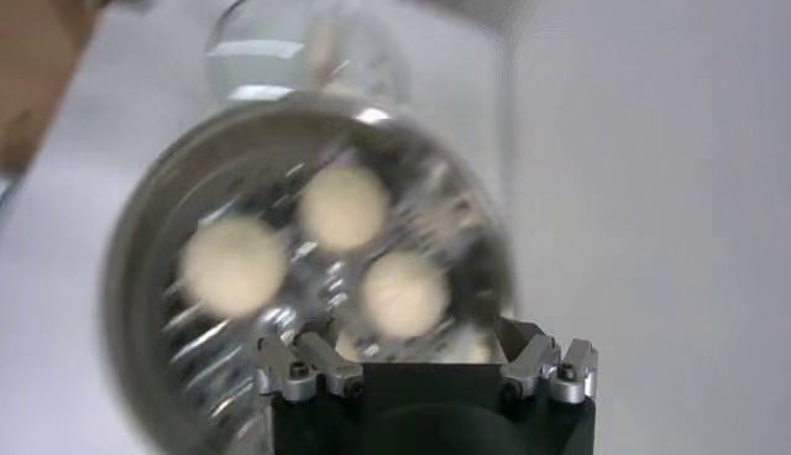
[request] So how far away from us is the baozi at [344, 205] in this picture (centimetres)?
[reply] 35.9 cm
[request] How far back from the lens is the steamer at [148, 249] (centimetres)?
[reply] 29.9 cm
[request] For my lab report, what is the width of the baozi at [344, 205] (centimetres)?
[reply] 7.8 cm
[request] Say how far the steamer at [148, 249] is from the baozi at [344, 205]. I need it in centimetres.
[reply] 15.3 cm
